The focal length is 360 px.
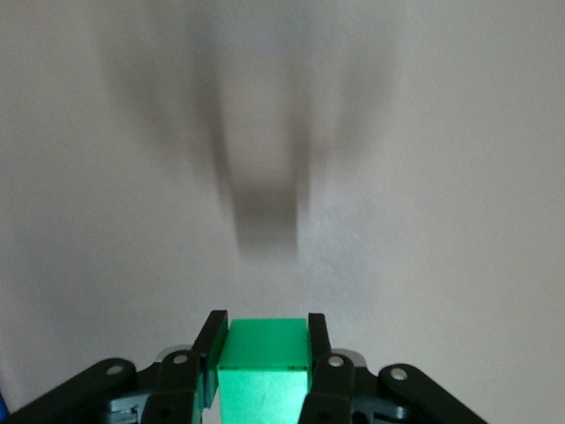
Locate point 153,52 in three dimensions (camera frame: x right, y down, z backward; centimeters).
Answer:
(-6.0, -7.5, -16.8)

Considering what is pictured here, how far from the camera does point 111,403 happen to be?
103 mm

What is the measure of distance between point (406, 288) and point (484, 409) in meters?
0.125

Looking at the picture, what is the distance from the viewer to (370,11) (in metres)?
0.154

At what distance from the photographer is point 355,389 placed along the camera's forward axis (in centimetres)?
10.7

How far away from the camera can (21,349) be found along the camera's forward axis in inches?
9.98

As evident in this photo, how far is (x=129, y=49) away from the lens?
0.168 m

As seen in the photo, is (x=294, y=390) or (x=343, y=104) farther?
(x=343, y=104)

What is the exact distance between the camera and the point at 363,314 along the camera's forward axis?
0.738 ft

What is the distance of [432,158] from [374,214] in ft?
0.137

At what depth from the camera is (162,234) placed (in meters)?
0.209

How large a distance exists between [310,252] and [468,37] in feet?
0.433

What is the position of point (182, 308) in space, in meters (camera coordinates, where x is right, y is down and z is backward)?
(-0.065, 0.062, -0.231)

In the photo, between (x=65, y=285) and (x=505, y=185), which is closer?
(x=505, y=185)

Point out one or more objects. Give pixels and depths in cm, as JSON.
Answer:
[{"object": "green cube", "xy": [264, 362], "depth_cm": 12.1}]

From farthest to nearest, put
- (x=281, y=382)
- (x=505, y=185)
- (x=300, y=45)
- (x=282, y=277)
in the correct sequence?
(x=282, y=277) → (x=505, y=185) → (x=300, y=45) → (x=281, y=382)

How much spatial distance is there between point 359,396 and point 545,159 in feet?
0.501

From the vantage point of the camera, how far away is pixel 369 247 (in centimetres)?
20.5
